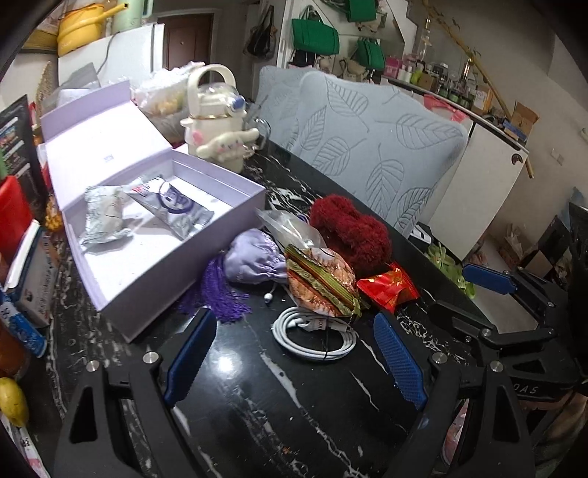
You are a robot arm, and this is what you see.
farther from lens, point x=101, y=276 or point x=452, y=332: point x=101, y=276
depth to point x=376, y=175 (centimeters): 44.9
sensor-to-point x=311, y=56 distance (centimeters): 142.3
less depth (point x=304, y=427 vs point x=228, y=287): point x=304, y=427
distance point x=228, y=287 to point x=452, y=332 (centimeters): 20.5
